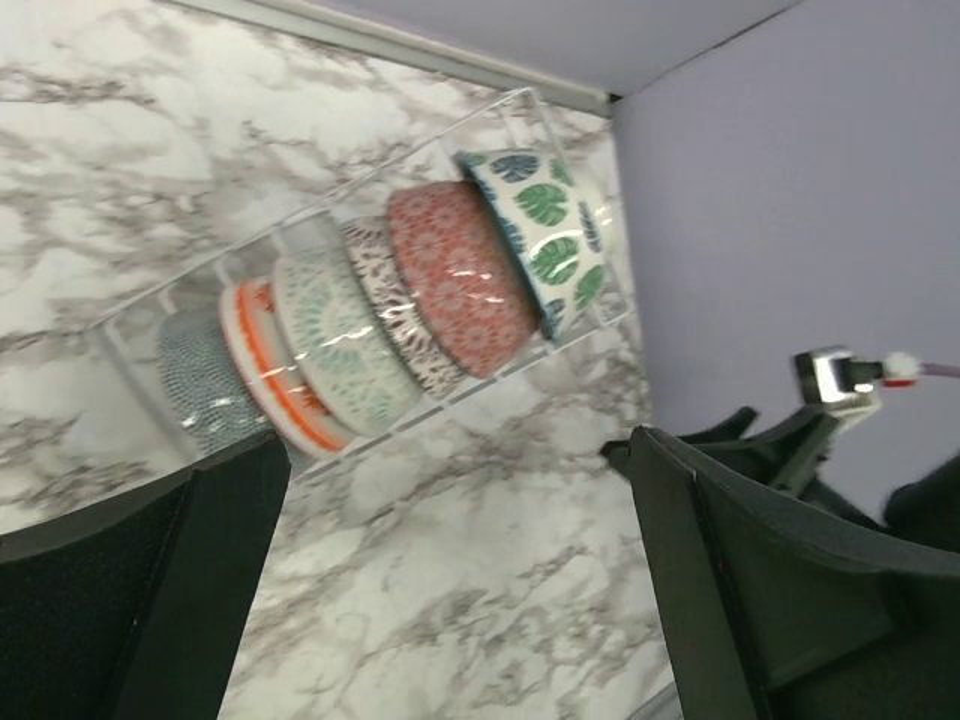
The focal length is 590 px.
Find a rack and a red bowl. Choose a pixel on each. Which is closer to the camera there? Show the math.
Rack: pixel (515, 120), depth ~ 63.0 cm
Red bowl: pixel (477, 308), depth ~ 28.9 cm
Comparison: 28.9 < 63.0
Closer: red bowl
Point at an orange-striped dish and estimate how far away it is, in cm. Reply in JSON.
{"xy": [297, 413], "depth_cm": 29.6}
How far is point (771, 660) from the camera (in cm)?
7.8
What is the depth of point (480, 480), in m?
0.56
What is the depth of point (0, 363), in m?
0.34
